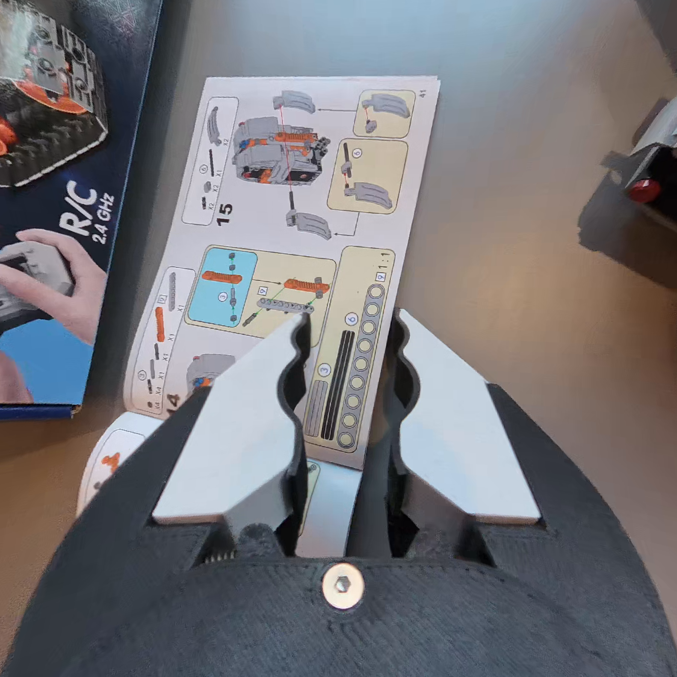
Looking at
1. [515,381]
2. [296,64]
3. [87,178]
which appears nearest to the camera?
[515,381]

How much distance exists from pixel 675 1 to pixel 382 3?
12.7cm

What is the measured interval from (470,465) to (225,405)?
6.0cm

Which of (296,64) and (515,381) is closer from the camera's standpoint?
(515,381)

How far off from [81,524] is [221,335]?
11.0 centimetres

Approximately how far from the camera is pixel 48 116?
14.8cm

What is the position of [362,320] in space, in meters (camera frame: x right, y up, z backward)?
(0.011, 0.007, -0.151)

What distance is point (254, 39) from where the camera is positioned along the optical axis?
0.193m

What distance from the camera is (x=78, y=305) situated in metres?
0.159

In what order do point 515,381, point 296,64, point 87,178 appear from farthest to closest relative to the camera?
point 296,64 → point 87,178 → point 515,381

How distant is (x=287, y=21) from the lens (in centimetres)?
18.9

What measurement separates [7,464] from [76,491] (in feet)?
0.158

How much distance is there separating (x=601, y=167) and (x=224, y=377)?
0.559ft

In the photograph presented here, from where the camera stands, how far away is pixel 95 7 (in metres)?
0.159

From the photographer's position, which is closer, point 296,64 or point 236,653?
point 236,653

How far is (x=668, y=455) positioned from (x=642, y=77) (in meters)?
0.155

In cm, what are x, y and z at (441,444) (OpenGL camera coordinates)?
(2.3, -2.4, -7.5)

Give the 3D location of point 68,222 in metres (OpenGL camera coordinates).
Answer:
(-0.115, 0.049, -0.155)

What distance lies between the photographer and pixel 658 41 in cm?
14.2

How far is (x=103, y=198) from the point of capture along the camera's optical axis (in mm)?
165

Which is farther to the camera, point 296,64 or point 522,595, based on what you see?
point 296,64

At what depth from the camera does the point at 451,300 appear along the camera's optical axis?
0.490 feet

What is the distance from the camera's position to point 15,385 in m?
0.144
